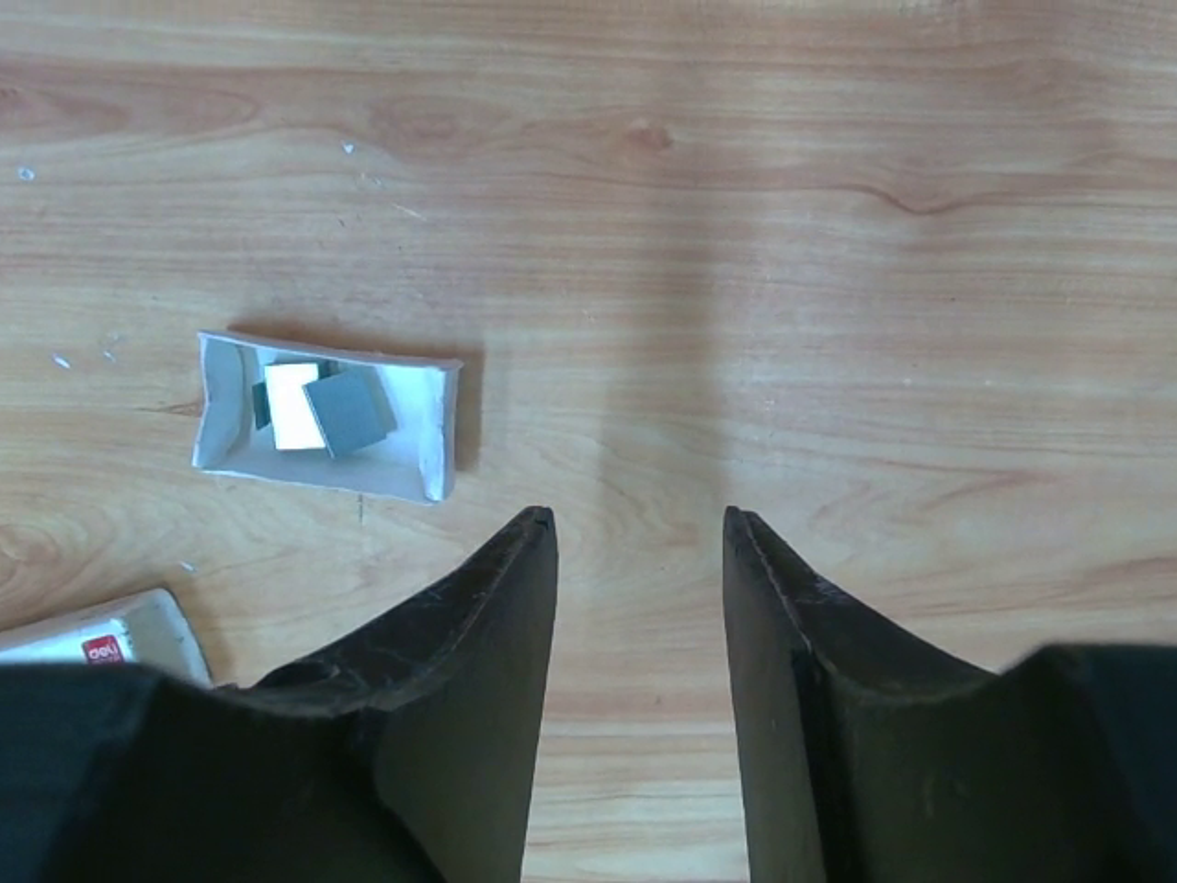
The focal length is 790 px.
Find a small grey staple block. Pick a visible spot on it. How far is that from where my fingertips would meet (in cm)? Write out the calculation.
Where the fingertips would meet: pixel (607, 532), depth ≈ 14.9 cm
Small grey staple block: pixel (352, 412), depth ≈ 17.4 cm
Forward = object depth - fingertip depth = 17.4 - 14.9 = 2.5 cm
Right of the fingertips ≈ -5.8 cm
Down from the fingertips ≈ -2.3 cm
Distance = sqrt(forward^2 + right^2 + down^2) = sqrt(2.5^2 + (-5.8)^2 + (-2.3)^2) = 6.7 cm
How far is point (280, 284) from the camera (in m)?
0.173
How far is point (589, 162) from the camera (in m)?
0.168
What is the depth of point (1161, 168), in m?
0.170
